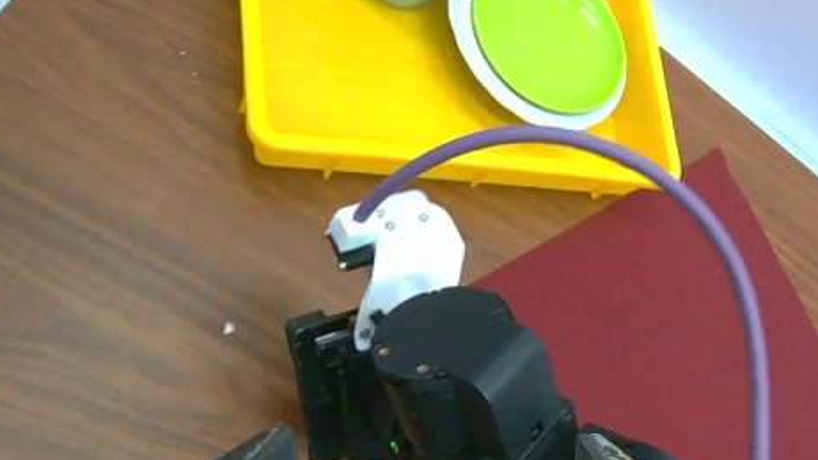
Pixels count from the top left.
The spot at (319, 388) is 4 in above the table.
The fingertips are 14 in off the table.
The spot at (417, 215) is 7 in above the table.
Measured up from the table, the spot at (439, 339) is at 9 in.
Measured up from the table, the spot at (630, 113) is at 1 in.
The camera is 19 in above the table.
